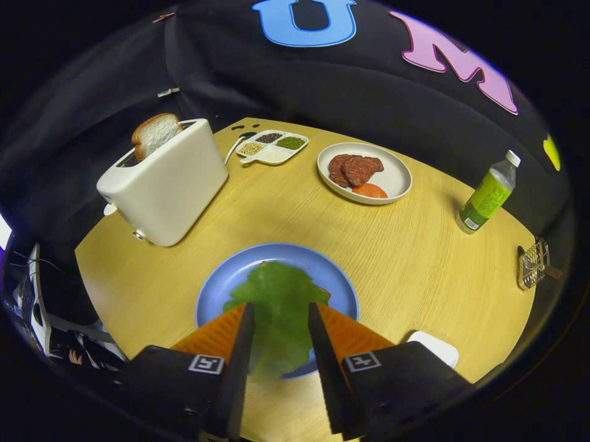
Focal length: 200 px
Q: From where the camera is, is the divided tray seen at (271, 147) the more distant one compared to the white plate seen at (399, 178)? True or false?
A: True.
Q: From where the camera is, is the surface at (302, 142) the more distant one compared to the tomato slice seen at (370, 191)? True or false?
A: True.
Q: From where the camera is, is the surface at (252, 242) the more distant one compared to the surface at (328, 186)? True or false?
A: False.
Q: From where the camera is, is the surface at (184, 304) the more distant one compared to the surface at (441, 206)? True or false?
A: False.
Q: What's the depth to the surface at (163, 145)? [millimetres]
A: ~234 mm.
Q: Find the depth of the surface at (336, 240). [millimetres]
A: ~314 mm.
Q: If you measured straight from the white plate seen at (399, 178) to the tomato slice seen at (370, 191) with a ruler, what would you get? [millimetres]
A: ~96 mm.
